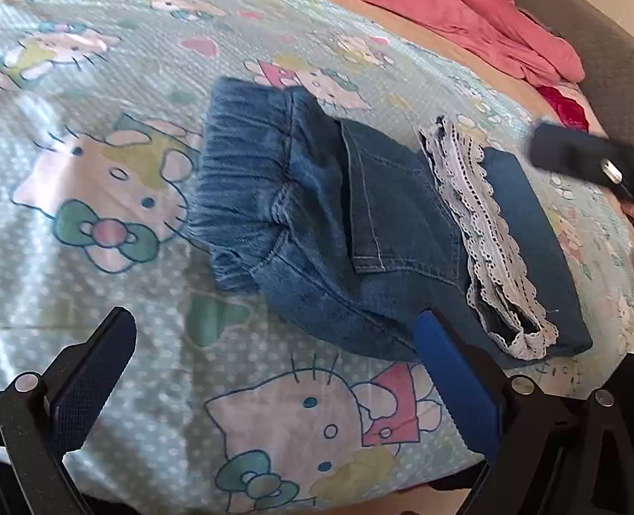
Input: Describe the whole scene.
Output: A folded denim garment with an elastic waist, a pocket and lacy trim lies on a light blue polka-dot sheet printed with Hello Kitty faces. Black gripper parts reach in from the edges of the picture. Pink and red cloth is bunched up in the background at the upper right.
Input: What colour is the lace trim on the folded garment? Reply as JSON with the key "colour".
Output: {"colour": "white"}
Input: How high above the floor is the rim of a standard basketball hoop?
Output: The rim of a standard basketball hoop is 10 feet, or about 3.05 metres, above the floor.
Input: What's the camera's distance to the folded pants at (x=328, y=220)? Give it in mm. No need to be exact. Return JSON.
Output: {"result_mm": 137}
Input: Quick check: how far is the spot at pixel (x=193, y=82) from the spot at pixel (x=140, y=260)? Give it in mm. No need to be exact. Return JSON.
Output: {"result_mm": 164}
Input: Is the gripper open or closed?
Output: It is open.
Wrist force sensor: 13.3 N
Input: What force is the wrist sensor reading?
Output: The wrist force sensor reads 13.3 N.
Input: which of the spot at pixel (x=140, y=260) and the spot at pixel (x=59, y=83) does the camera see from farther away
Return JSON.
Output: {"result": "spot at pixel (x=59, y=83)"}
